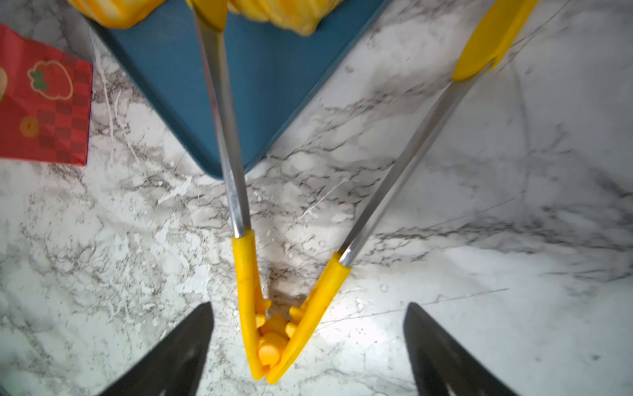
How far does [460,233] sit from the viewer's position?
148 millimetres

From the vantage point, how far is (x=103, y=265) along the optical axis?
0.247 metres

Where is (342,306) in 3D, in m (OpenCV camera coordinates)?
(0.026, 0.082, 0.171)

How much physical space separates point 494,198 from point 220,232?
21.1 cm

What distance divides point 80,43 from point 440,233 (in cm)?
41.3

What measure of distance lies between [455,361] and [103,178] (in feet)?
1.091

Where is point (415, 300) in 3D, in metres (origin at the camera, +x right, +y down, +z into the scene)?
(0.076, 0.071, 0.156)

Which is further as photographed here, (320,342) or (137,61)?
(137,61)

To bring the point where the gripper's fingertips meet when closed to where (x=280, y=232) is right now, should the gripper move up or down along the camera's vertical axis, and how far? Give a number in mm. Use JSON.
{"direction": "up", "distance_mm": 19}

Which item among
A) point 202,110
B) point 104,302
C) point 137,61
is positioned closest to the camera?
point 202,110

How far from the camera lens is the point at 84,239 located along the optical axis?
257 millimetres

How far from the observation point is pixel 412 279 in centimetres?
15.7

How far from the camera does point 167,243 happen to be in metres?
0.220

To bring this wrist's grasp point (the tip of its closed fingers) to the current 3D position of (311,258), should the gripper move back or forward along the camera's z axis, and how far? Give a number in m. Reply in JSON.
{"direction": "forward", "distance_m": 0.083}

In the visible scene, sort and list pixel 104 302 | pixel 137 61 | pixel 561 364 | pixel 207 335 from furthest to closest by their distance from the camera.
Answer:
pixel 104 302, pixel 137 61, pixel 561 364, pixel 207 335

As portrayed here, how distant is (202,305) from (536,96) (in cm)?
21.3

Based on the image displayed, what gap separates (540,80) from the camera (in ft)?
0.442

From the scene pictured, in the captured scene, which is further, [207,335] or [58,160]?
[58,160]

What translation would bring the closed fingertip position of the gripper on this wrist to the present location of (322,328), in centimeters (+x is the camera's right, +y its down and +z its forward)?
(1.1, 5.0, 8.1)

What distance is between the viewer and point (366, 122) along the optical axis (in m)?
0.165

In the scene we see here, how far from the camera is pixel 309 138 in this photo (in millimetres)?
177

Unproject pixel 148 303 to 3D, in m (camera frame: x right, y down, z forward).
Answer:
(-0.165, 0.107, 0.228)

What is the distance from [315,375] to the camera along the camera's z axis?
17.8 centimetres

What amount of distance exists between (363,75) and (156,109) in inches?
7.31

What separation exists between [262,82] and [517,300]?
0.755ft

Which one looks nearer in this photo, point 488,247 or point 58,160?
point 488,247

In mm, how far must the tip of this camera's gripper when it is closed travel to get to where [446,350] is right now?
50
